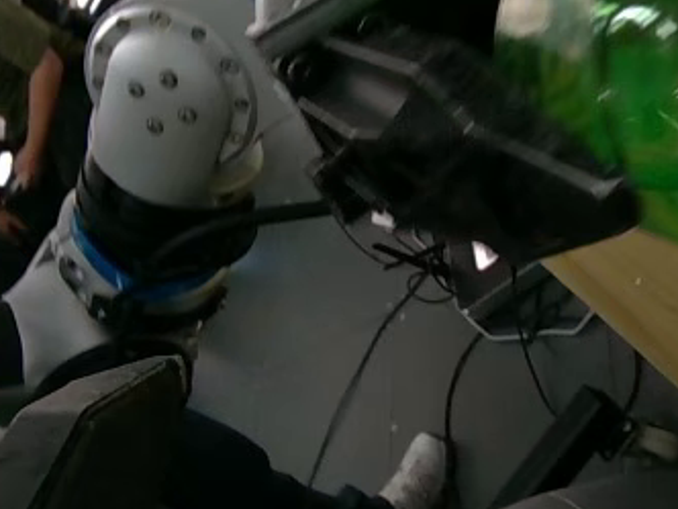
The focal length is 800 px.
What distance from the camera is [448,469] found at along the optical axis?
4.445 feet

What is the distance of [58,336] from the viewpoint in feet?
0.996

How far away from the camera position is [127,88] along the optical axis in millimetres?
251

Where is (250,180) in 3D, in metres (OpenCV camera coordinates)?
(-0.031, -0.026, 0.287)

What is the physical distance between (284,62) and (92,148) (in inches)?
5.38

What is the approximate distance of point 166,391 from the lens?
3.92 inches

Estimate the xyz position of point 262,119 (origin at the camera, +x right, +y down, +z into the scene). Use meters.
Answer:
(-0.025, -0.044, 0.266)

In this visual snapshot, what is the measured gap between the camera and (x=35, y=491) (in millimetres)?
68

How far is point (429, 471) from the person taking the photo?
131.4 cm

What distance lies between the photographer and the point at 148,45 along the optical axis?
24.4cm

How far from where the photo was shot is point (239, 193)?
11.35 inches

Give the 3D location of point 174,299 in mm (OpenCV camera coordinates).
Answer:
(-64, 18, 316)

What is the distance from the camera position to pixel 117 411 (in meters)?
0.083
